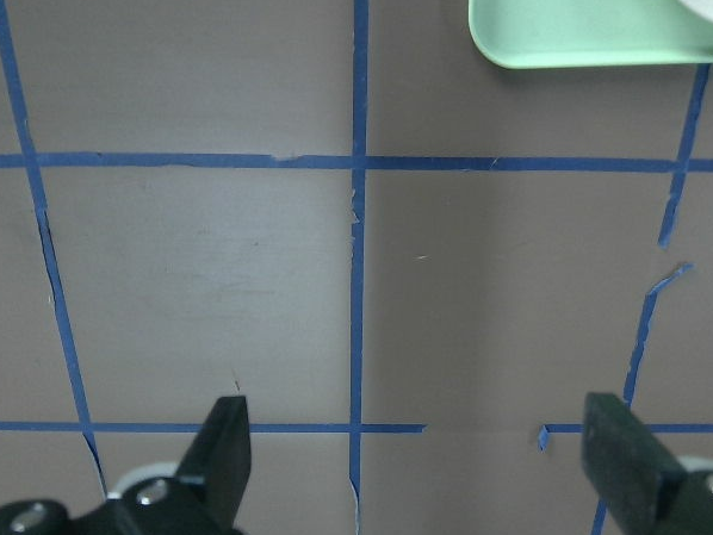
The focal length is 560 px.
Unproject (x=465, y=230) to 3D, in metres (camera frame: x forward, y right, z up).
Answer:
(0.425, 0.083, 0.028)

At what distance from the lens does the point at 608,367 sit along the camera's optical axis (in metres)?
0.467

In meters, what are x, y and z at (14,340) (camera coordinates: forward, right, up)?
(0.465, -0.280, -0.060)

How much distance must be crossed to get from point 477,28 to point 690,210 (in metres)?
0.214

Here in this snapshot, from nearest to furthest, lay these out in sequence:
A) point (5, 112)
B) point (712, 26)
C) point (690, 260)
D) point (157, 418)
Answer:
point (712, 26)
point (5, 112)
point (690, 260)
point (157, 418)

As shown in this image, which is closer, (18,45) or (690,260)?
(18,45)

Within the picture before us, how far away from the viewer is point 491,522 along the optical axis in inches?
20.92

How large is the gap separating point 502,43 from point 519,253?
0.154 metres

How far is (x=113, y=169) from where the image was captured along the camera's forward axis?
1.349ft

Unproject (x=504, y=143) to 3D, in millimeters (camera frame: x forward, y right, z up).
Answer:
(400, 107, 90)

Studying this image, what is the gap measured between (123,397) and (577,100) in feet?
1.422

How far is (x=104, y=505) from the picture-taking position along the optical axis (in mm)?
101

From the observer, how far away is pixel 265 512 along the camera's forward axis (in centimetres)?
53.0

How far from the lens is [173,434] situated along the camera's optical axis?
1.631 feet

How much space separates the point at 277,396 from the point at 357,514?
15.0cm

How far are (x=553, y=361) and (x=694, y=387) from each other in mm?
130

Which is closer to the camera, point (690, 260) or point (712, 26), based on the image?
point (712, 26)

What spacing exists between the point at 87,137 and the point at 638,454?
1.330 ft

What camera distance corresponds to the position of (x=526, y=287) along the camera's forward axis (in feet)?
1.447

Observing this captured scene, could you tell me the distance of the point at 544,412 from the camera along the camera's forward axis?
1.590 ft

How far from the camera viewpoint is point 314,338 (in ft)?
1.508

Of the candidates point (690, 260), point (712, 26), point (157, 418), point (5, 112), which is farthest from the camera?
point (157, 418)

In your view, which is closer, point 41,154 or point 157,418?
point 41,154
